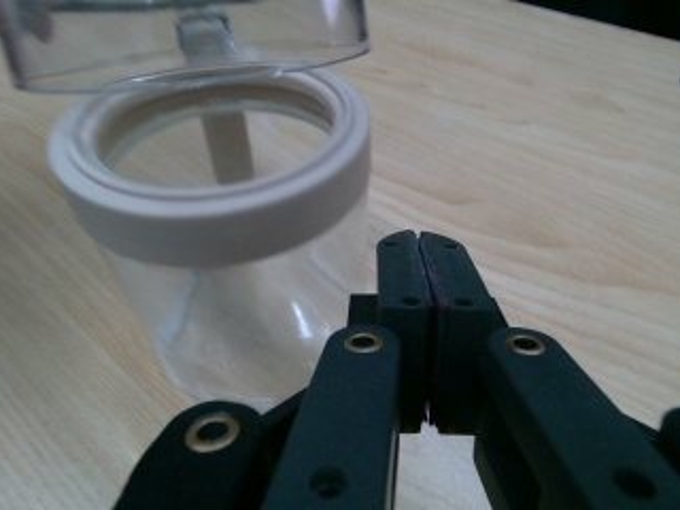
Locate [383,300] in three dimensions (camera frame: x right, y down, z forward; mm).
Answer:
(8, 8, 80)

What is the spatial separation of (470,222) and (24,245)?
8.34 inches

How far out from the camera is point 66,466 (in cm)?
15.2

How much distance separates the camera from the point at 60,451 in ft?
0.511

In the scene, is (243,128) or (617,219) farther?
(617,219)

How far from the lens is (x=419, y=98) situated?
32.3cm

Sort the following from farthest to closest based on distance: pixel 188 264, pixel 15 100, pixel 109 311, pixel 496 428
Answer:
1. pixel 15 100
2. pixel 109 311
3. pixel 188 264
4. pixel 496 428

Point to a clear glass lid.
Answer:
(183,37)

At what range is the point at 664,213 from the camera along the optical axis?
0.230 metres

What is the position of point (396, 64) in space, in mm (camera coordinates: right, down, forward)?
(45, -151, 363)

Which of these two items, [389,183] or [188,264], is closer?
[188,264]

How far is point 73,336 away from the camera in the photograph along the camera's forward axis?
0.187m

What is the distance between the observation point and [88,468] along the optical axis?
0.151m

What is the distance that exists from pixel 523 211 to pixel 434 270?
0.537ft

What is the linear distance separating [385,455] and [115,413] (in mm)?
143

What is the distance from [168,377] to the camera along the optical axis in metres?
0.171

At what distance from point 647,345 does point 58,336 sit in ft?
0.760

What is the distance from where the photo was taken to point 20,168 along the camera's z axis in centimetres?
26.9

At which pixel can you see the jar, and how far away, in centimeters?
[215,232], 10.1 centimeters
